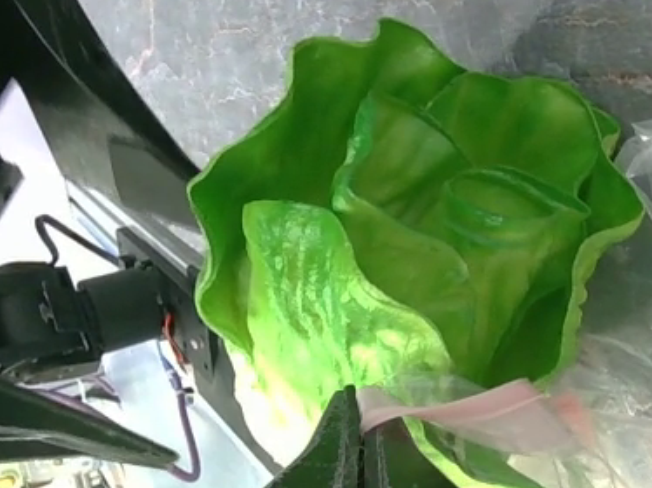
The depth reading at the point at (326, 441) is 4.4 inches.
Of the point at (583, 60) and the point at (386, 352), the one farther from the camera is the point at (583, 60).
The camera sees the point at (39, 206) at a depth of 32.4 inches.
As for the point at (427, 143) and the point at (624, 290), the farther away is the point at (624, 290).
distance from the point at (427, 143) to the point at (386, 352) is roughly 2.2 inches
